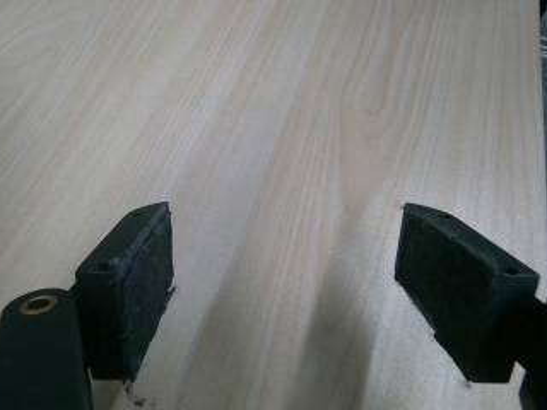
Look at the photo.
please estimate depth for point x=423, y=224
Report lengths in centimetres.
9.2 centimetres
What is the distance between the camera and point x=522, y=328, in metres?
0.073 metres
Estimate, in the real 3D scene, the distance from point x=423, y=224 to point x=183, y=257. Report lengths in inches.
3.2 inches
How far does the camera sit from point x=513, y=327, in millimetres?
73 millimetres
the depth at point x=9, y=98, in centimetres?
16.7 centimetres
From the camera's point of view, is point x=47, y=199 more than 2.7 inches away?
yes
